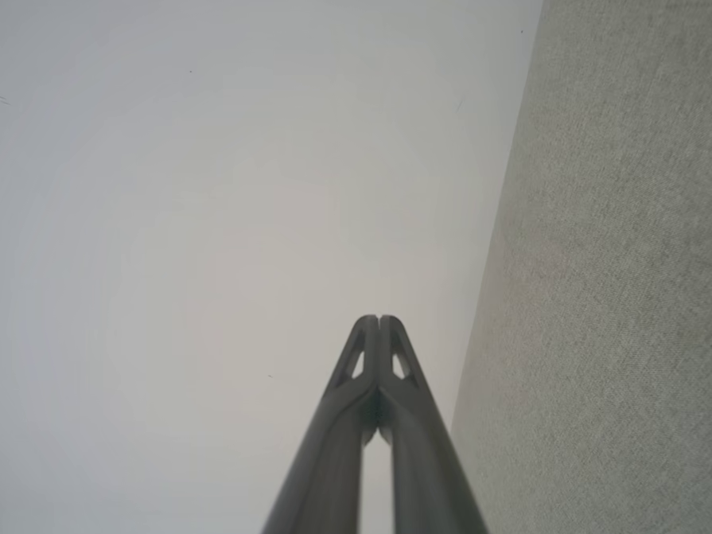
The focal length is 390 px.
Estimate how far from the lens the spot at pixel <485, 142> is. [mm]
518 mm.

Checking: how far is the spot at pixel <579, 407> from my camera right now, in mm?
210 mm.

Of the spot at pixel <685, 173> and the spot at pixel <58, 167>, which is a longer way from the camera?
The spot at pixel <58, 167>.

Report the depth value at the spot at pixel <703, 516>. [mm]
133 mm.

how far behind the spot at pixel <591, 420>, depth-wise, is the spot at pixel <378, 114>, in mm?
309 mm.

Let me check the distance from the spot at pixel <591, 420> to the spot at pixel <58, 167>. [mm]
663 mm.

